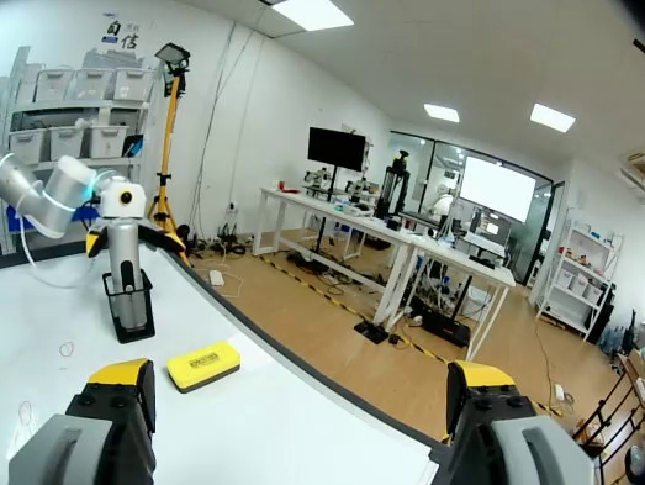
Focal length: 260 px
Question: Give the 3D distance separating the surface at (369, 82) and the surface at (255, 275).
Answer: 3538 mm.

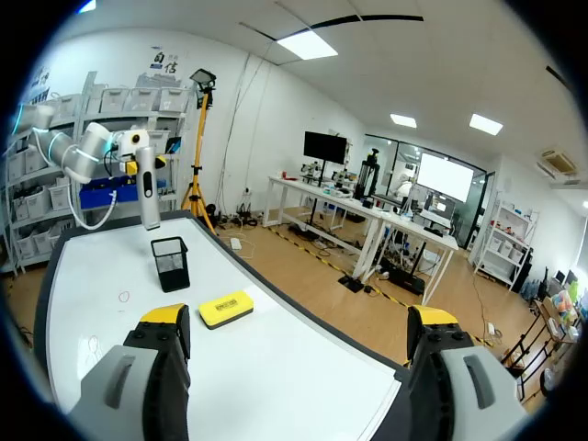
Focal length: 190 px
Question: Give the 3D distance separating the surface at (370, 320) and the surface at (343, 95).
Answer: 4114 mm.

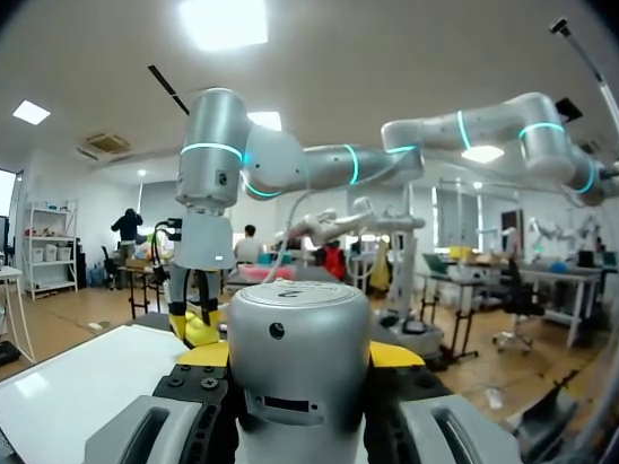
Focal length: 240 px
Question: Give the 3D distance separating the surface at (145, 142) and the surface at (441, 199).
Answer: 5895 mm.

